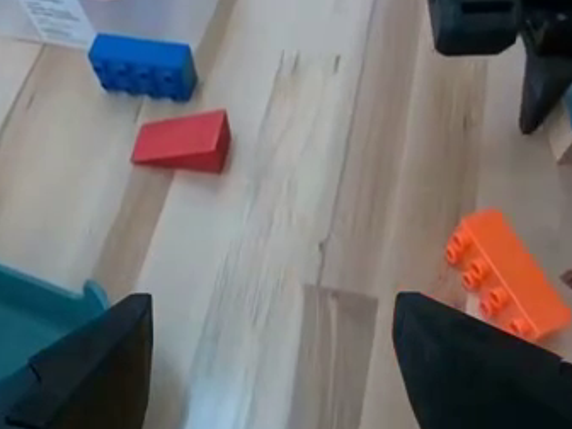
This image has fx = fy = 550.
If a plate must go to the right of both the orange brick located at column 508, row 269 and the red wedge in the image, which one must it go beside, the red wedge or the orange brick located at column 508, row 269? the orange brick
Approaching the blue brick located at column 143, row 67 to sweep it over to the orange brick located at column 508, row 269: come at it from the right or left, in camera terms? left
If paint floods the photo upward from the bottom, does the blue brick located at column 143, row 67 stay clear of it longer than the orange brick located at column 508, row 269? yes
